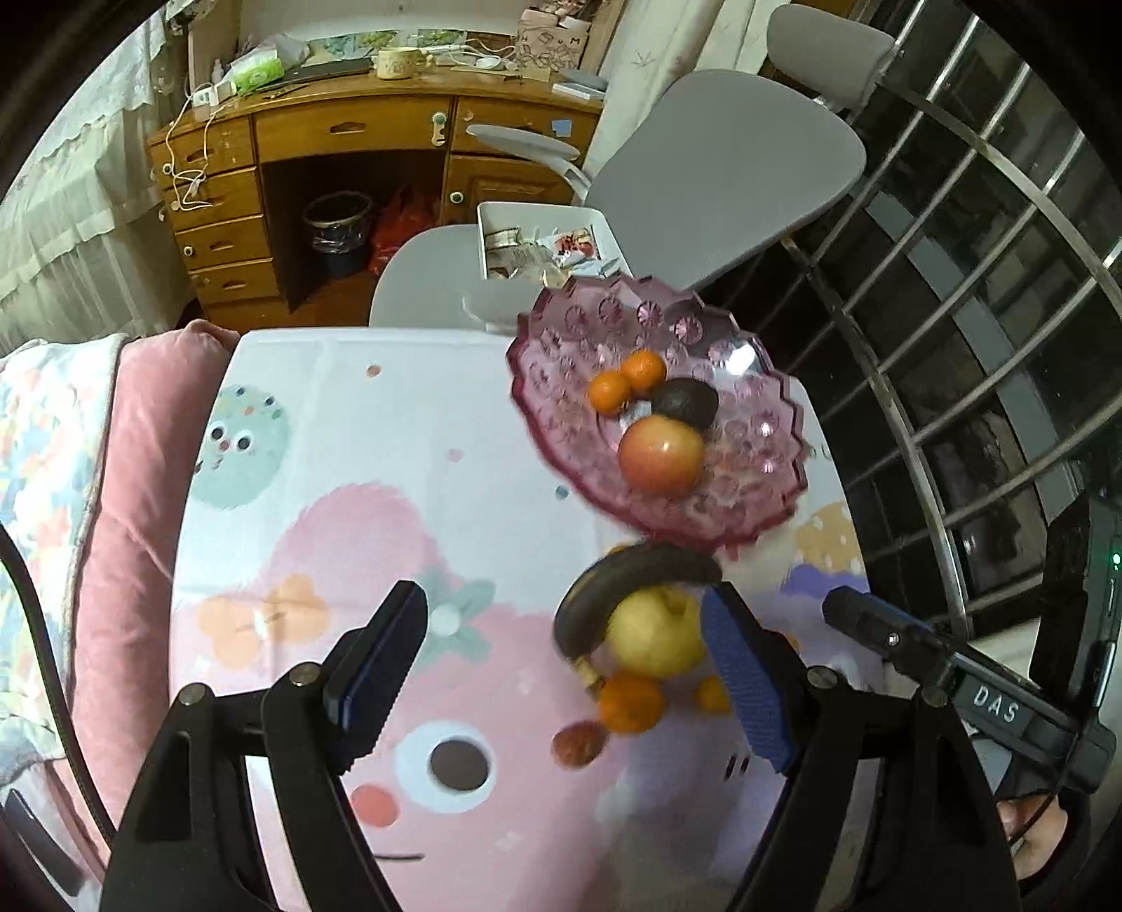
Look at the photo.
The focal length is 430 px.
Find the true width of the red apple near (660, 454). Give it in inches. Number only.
2.5
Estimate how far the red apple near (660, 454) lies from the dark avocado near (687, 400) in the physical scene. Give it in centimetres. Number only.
7.2
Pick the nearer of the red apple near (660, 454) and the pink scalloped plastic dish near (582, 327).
red apple
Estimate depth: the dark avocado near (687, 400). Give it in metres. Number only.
0.352
